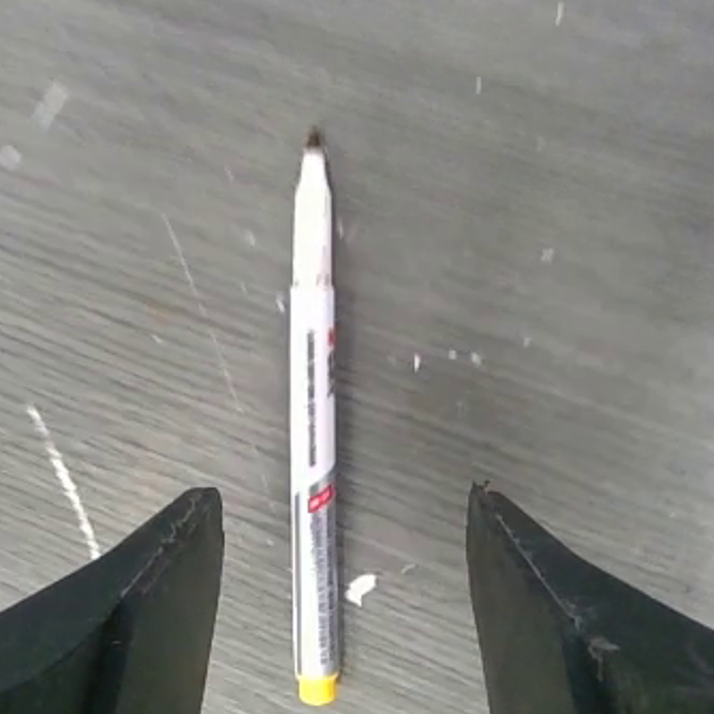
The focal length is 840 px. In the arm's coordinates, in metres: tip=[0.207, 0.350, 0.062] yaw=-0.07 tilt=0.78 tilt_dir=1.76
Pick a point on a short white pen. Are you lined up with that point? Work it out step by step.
Short white pen: at (311, 285)
Going straight down, the gripper lands at: (391, 453)
Error right in the image ≈ -0.018 m
Error up in the image ≈ 0.039 m
Image right, in the arm's axes = (cos(yaw), sin(yaw)) = (cos(-0.07), sin(-0.07)) = (0.998, -0.070)
Image up, in the arm's axes = (-sin(yaw), cos(yaw)) = (0.070, 0.998)
Move = error right × image right + error up × image up = -0.018 × (0.998, -0.070) + 0.039 × (0.070, 0.998) = (-0.015, 0.040) m
Target = tip + move = (0.207, 0.350) + (-0.015, 0.040) = (0.192, 0.390) m
Distance to move = √((-0.015)² + 0.040²) = 0.043 m
Lined up (within 0.02 m)? 0.043 ≥ 0.02, so no
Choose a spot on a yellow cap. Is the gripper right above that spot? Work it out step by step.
Yellow cap: at (315, 691)
Going straight down, the gripper lands at: (391, 453)
Error right in the image ≈ -0.019 m
Error up in the image ≈ -0.060 m
Image right, in the arm's axes = (cos(yaw), sin(yaw)) = (cos(-0.07), sin(-0.07)) = (0.998, -0.070)
Image up, in the arm's axes = (-sin(yaw), cos(yaw)) = (0.070, 0.998)
Move = error right × image right + error up × image up = -0.019 × (0.998, -0.070) + (-0.060) × (0.070, 0.998) = (-0.023, -0.059) m
Target = tip + move = (0.207, 0.350) + (-0.023, -0.059) = (0.184, 0.291) m
Distance to move = √((-0.023)² + (-0.059)²) = 0.063 m
Lined up (within 0.02 m)? 0.063 ≥ 0.02, so no
